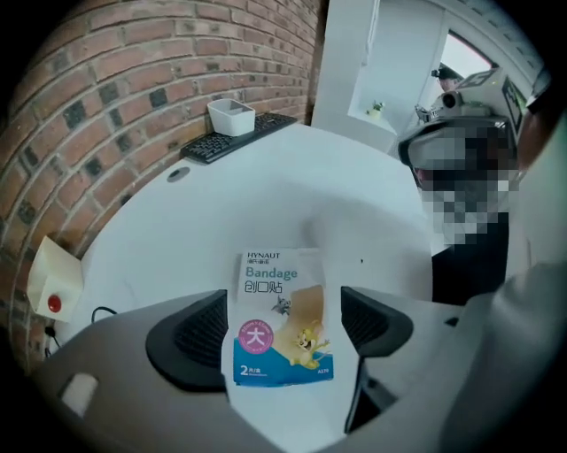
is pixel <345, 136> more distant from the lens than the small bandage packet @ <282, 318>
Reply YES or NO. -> YES
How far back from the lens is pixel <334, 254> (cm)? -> Looks like 17.1 cm.
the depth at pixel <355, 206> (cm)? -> Its depth is about 22.5 cm.
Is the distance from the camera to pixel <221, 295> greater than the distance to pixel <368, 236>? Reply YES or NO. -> NO
